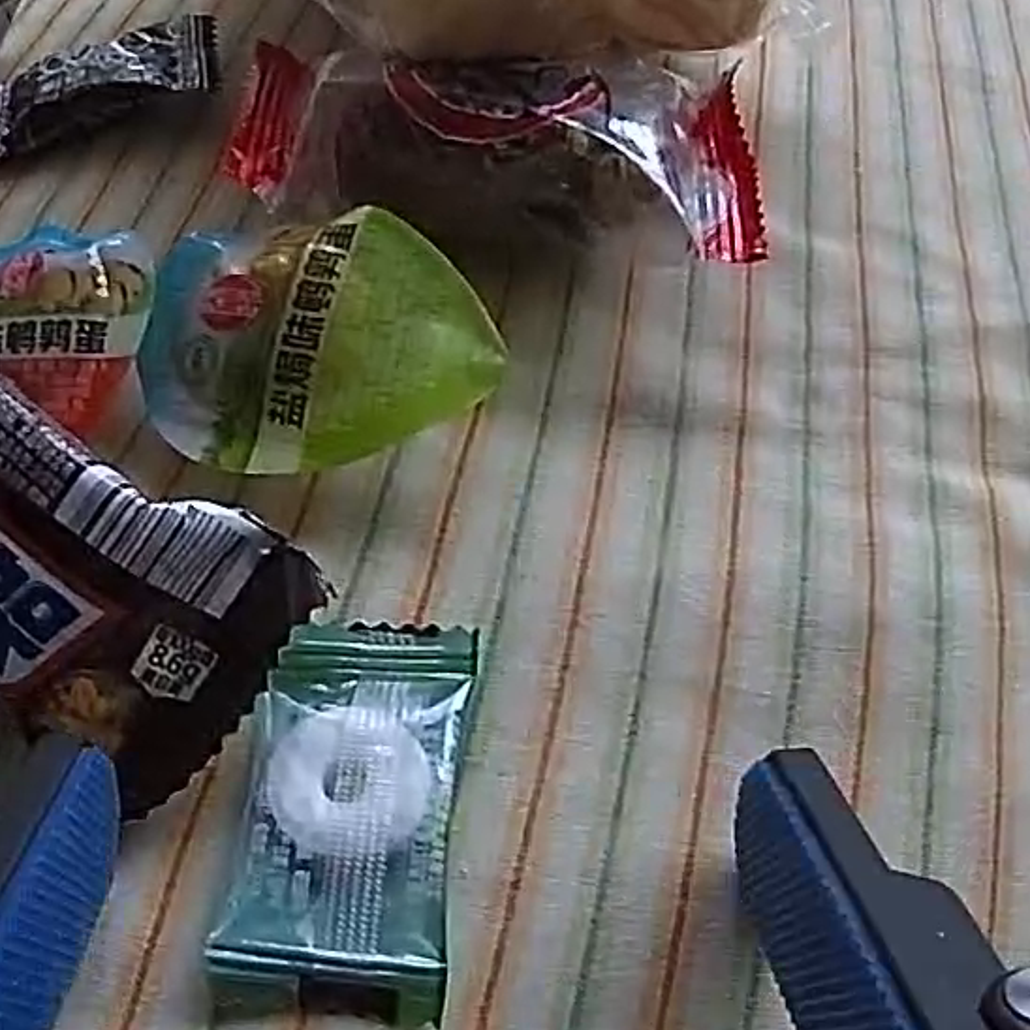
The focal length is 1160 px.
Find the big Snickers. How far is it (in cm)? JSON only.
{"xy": [32, 559], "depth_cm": 12.6}
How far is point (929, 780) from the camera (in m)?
0.126
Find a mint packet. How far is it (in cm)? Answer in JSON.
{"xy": [348, 818], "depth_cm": 12.3}
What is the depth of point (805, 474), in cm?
15.4
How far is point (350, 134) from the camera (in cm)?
16.5
